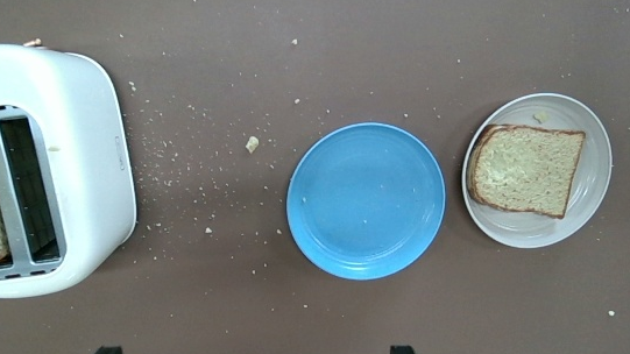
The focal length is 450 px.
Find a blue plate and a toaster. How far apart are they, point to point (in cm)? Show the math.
Blue plate: pixel (367, 191), depth ≈ 57.0 cm
Toaster: pixel (41, 107), depth ≈ 37.3 cm
Offset in the image plane ≈ 31.4 cm
Depth offset = 57.0 - 37.3 = 19.7 cm
Distance = sqrt(offset in the image plane^2 + depth offset^2) = sqrt(31.4^2 + 19.7^2) = 37.1 cm
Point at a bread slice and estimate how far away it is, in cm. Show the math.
Pixel: (522, 165)
Edges: (517, 211), (530, 127)
Size in the image = sqrt((530 - 517)^2 + (211 - 127)^2) = 85 px
Actual size ≈ 10.7 cm
Depth = focal length * actual size / size in the image = 450 * 10.7 / 85 = 56.6 cm
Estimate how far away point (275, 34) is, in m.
0.53
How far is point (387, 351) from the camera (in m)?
0.62
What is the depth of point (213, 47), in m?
0.53
